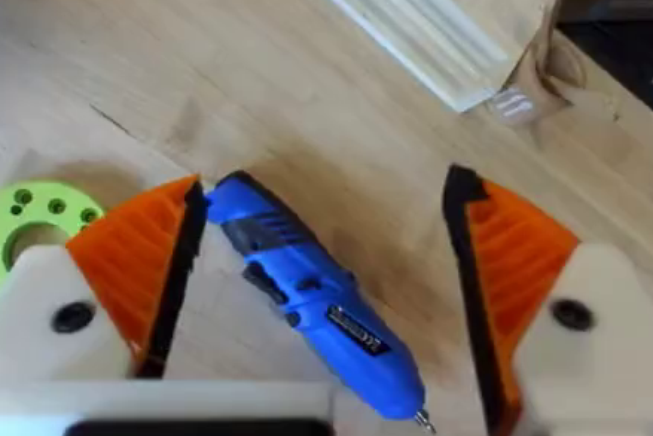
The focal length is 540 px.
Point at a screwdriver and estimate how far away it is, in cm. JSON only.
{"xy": [311, 295], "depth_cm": 31.7}
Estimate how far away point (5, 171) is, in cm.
34.9
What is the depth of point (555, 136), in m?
0.511
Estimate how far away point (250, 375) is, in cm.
36.8
